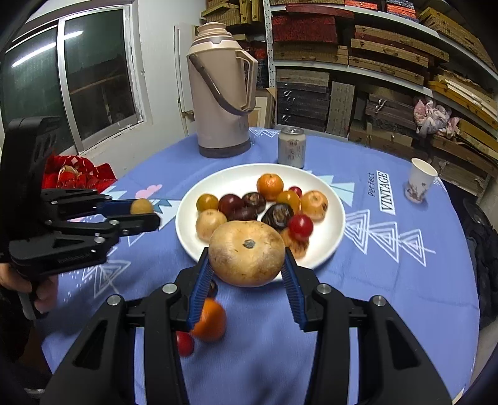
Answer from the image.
1. Camera directions only: what left/right, up/down and forward/back move takes the beige thermos jug near 223,100 to the large tan fruit near 246,250?
right: 5.1 cm / down: 26.4 cm / back: 29.5 cm
2. Which way, closer to the camera or farther from it, must the white plate near 237,180 be carried to arrive at the large tan fruit near 246,250?
closer
3. Is the large tan fruit near 246,250 narrow enough to fit between fingers that open to 10 cm?
yes
4. Considering only the image's vertical axis, to reach the white plate near 237,180, which way does the beige thermos jug need to move?
down
